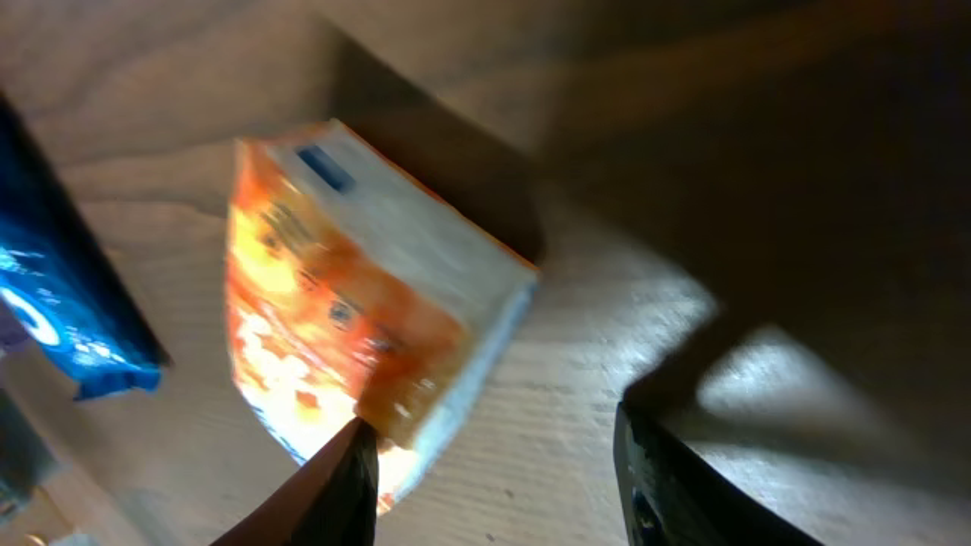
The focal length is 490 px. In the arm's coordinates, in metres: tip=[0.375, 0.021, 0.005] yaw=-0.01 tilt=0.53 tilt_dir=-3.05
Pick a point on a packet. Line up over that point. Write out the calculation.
Packet: pixel (380, 294)
Going straight down, the gripper lands at: (523, 395)
Offset right in the picture ~ -0.018 m
Offset up in the picture ~ 0.031 m
Picture right, in the arm's axes = (cos(yaw), sin(yaw)) = (cos(-0.01), sin(-0.01)) = (1.000, -0.010)
Picture up, in the arm's axes = (-sin(yaw), cos(yaw)) = (0.010, 1.000)
Move = offset right * picture right + offset up * picture up = -0.018 * (1.000, -0.010) + 0.031 * (0.010, 1.000) = (-0.018, 0.031) m
New position = tip + move = (0.375, 0.021) + (-0.018, 0.031) = (0.357, 0.052) m
Distance to move = sqrt((-0.018)**2 + 0.031**2) = 0.036 m
Lined up before the move (within 0.02 m)? 0.036 >= 0.02, so no
